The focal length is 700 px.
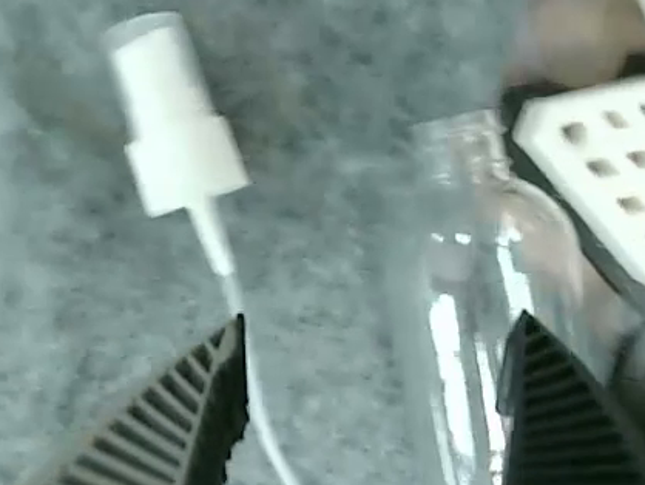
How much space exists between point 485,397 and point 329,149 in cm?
7.1

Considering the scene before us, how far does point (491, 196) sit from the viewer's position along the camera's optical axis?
0.160 m

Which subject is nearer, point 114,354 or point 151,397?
point 151,397

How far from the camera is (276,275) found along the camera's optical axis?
16.8 cm

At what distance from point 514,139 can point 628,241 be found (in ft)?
0.108

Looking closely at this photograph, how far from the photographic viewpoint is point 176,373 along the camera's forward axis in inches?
4.49

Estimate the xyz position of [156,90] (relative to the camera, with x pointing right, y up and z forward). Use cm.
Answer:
(-3.5, 3.2, 14.6)

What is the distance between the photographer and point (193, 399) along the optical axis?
0.355 feet

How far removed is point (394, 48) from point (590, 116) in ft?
0.145

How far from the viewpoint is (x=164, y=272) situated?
0.556ft

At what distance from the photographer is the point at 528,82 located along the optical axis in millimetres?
154

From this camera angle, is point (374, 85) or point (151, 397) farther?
point (374, 85)

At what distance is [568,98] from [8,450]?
0.529 ft

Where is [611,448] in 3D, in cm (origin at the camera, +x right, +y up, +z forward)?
(3.9, -2.8, 9.3)

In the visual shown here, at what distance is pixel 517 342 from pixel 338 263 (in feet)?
0.188

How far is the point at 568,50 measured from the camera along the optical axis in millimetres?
153

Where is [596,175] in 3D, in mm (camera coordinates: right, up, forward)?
(56, 14, 144)

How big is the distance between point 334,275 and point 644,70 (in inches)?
3.20

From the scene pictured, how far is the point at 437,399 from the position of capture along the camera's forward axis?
17.1cm

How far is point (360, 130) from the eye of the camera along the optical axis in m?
0.160
